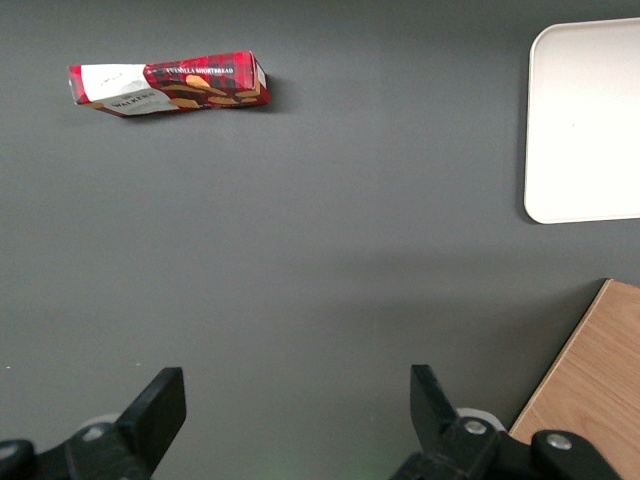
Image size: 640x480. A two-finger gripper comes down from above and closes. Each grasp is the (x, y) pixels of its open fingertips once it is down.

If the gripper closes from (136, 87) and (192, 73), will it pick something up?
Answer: No

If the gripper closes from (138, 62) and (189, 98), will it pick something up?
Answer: No

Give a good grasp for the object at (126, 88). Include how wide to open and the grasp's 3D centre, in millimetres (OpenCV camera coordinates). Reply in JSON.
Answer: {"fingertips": [[156, 49], [187, 111]], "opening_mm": 77, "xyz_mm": [-181, -198, 463]}

